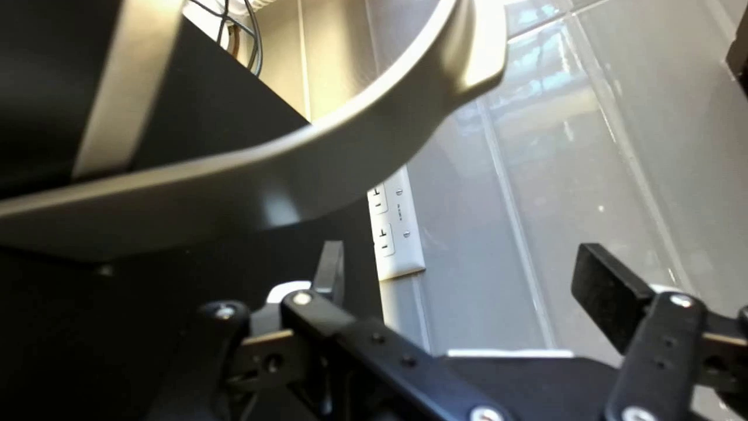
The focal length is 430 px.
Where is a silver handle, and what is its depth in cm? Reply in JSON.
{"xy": [350, 152], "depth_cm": 9.3}
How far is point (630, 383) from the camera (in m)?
0.076
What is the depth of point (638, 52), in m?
0.385
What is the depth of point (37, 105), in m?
0.075
